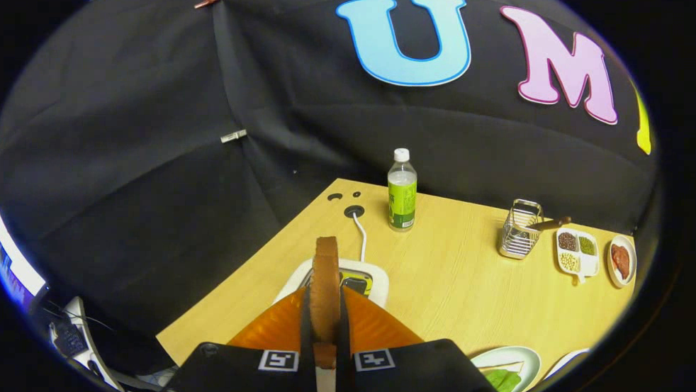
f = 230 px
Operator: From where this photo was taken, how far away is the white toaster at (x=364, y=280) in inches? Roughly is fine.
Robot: 10 in
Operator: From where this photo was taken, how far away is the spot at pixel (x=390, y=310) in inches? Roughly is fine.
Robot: 14 in
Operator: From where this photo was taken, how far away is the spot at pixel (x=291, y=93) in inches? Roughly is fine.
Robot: 28 in
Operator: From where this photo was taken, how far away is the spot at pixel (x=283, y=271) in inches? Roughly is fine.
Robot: 19 in
